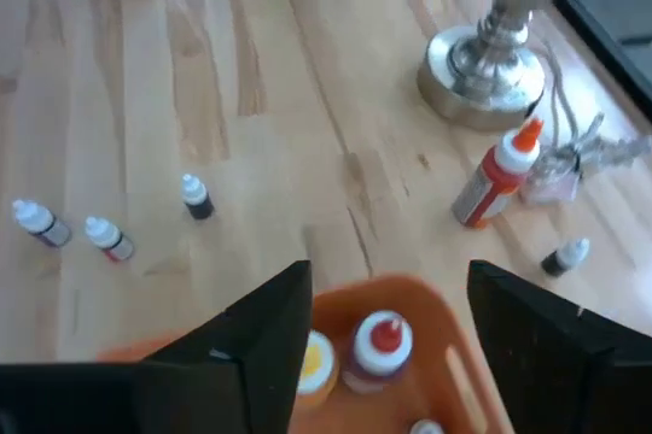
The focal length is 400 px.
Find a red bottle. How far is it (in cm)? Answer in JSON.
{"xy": [501, 172], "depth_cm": 27.8}
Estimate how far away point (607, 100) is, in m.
0.447
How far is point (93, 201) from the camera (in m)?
0.314
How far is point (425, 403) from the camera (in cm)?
26.4
